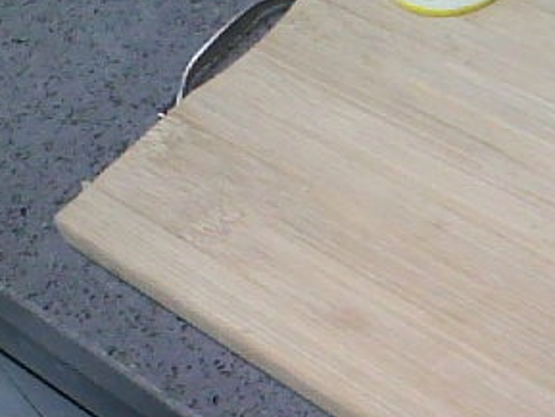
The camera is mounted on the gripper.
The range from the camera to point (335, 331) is 32.6 centimeters.
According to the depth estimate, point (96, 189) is 37.3 centimeters from the camera.
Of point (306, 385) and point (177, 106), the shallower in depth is point (306, 385).
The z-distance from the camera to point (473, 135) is 37.0 centimeters.
